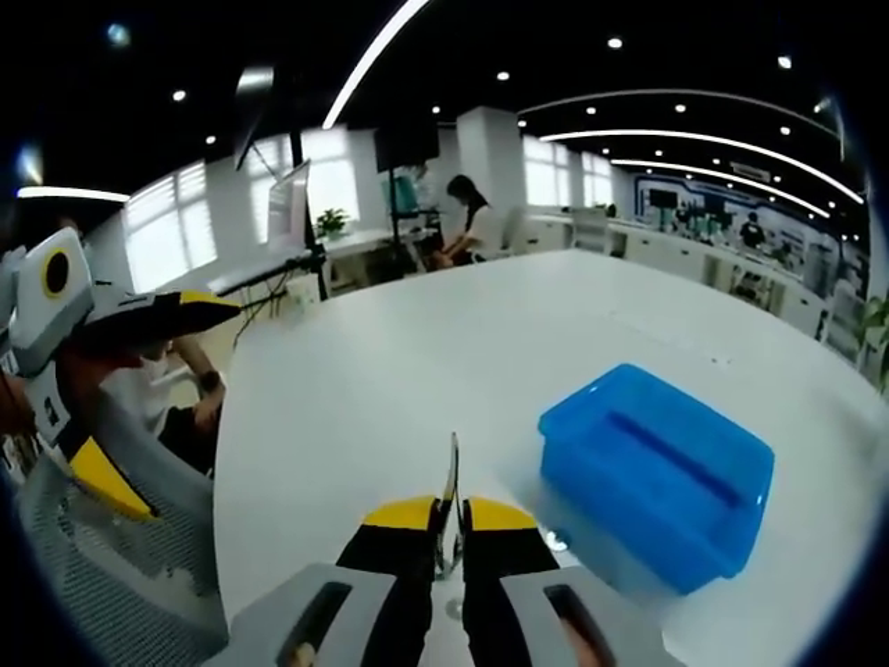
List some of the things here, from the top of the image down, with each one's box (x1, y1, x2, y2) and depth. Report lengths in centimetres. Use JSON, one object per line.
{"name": "computer monitor", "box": [374, 118, 439, 172], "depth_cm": 150.5}
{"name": "computer monitor", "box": [268, 161, 310, 250], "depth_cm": 62.5}
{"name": "computer monitor", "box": [649, 189, 678, 208], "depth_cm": 364.0}
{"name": "green potted plant", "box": [317, 208, 347, 238], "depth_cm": 272.1}
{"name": "white office chair", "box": [572, 208, 611, 254], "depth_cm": 252.0}
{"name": "white desk", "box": [522, 210, 574, 253], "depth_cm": 303.2}
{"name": "white desk", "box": [319, 228, 431, 288], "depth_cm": 195.3}

